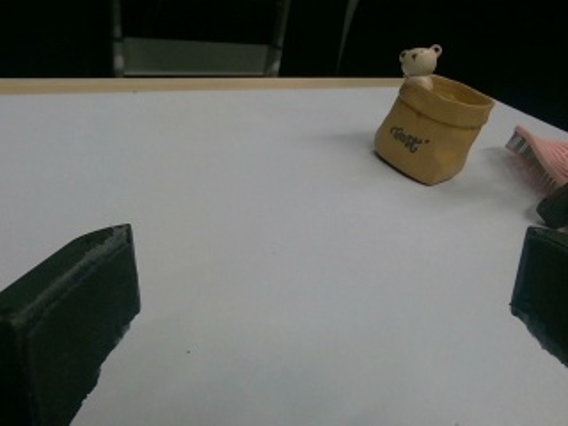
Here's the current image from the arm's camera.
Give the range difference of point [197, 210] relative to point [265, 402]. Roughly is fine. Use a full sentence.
Point [197, 210] is farther from the camera than point [265, 402] by 9 centimetres.
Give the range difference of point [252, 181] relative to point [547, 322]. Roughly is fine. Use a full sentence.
Point [252, 181] is farther from the camera than point [547, 322] by 21 centimetres.
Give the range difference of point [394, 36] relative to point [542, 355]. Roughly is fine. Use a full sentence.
Point [394, 36] is farther from the camera than point [542, 355] by 134 centimetres.
